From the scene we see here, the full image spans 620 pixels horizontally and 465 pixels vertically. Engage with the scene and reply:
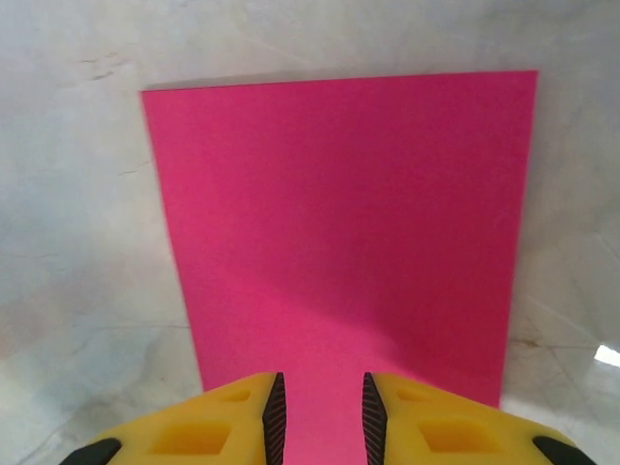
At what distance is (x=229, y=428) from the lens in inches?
2.68

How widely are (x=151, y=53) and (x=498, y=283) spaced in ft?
0.32

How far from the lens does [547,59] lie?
2.63 inches

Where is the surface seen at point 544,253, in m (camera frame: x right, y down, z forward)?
(0.044, 0.004, 0.078)

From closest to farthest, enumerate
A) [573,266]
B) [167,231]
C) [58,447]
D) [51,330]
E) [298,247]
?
[573,266]
[298,247]
[167,231]
[51,330]
[58,447]

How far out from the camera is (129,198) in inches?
5.10

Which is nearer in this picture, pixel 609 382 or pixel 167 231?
pixel 609 382

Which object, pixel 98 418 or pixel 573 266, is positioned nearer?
pixel 573 266

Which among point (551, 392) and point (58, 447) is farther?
point (58, 447)

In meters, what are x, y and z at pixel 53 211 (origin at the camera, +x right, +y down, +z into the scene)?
(-0.093, -0.008, 0.153)

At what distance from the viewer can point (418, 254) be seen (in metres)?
0.09

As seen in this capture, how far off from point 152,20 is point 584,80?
0.305 ft

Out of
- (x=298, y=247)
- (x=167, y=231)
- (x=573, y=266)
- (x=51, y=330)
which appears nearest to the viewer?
(x=573, y=266)

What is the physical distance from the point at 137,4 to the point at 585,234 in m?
0.11

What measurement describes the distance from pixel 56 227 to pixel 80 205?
2.2 cm

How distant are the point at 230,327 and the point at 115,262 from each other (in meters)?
0.05

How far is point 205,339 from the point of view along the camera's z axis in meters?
0.14

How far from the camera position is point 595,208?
71 mm

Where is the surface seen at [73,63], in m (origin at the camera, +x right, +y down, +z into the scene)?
(-0.067, -0.048, 0.120)

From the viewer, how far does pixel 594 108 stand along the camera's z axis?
0.217 ft

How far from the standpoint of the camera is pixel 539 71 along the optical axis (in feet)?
0.22

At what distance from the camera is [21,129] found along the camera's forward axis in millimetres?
144

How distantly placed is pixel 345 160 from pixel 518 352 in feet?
0.18
